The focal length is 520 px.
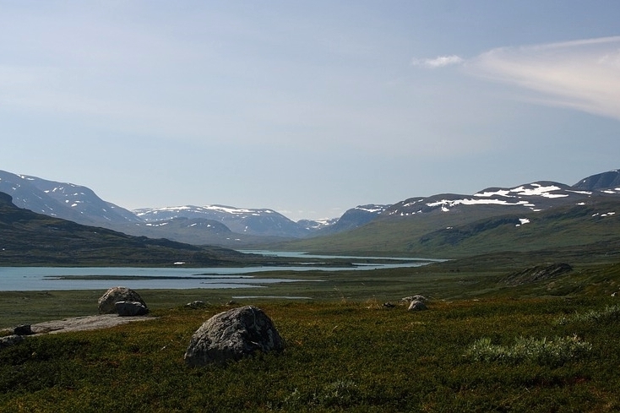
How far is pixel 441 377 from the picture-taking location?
19250 millimetres

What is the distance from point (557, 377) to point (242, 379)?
38.5ft

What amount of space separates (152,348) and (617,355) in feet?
69.9

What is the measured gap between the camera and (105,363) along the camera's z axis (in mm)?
24719

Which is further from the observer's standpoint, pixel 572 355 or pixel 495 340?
pixel 495 340

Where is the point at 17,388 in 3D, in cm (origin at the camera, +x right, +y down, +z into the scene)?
(-1218, 759, 2169)

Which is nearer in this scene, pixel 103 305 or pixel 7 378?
pixel 7 378

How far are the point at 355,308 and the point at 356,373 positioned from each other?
2089 centimetres

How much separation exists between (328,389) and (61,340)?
1607cm

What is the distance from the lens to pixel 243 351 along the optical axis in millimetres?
23250

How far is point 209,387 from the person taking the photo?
66.2 feet

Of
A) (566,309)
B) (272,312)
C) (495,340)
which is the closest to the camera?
(495,340)

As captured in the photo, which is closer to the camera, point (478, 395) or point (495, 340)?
point (478, 395)

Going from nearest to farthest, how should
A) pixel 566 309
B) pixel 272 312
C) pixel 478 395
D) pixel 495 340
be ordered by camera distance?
pixel 478 395
pixel 495 340
pixel 566 309
pixel 272 312

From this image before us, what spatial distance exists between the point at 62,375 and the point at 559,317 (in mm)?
24974

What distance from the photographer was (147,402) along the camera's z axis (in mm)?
19109

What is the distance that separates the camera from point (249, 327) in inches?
955

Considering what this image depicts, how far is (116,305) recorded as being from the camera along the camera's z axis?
153 feet

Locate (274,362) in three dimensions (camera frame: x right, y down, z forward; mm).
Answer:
(-1558, 6784, 22625)

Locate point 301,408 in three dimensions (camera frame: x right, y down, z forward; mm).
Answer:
(-269, 6761, 17453)

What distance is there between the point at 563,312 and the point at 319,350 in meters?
15.8

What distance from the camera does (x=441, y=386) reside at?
18328 millimetres

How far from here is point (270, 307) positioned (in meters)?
47.3
